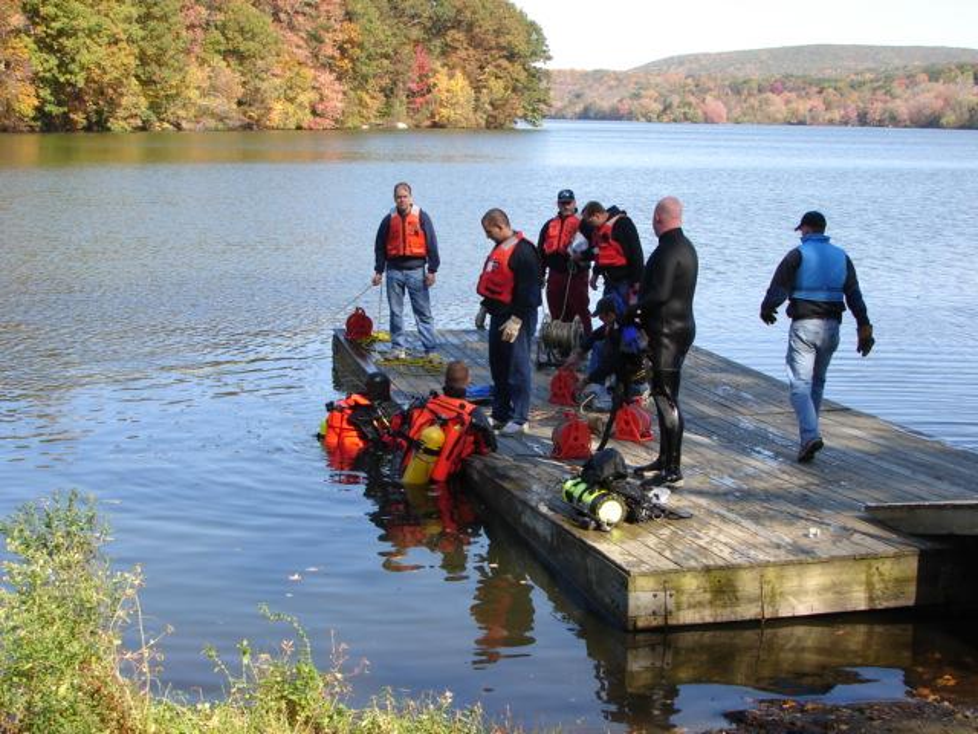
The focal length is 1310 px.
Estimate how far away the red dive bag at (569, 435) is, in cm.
918.8
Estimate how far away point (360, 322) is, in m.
14.008
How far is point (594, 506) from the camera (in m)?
7.463
